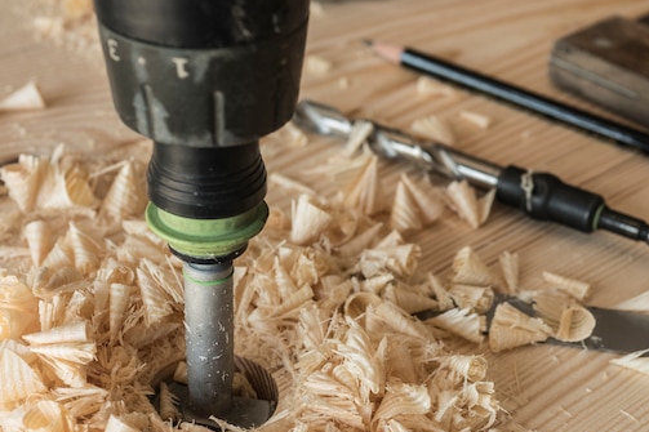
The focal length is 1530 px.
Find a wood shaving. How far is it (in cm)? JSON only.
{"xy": [563, 315], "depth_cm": 51.0}
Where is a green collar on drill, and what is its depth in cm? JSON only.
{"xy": [207, 231], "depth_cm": 41.0}
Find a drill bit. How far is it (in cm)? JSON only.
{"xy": [503, 182], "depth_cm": 56.1}
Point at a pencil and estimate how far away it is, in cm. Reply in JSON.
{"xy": [561, 114], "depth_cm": 61.5}
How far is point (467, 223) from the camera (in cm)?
56.1
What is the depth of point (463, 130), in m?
0.611
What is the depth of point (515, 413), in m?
0.476
